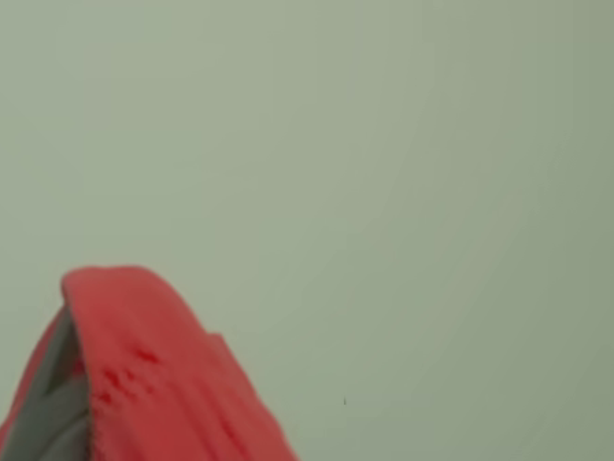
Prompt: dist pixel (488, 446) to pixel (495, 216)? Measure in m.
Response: about 0.248 meters

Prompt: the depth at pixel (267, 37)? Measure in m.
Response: about 0.689 meters

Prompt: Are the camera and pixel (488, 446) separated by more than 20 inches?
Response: yes

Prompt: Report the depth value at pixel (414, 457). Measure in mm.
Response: about 780 millimeters

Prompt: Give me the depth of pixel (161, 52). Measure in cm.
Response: about 67.0 centimeters

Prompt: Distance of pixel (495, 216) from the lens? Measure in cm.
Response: about 78.0 centimeters

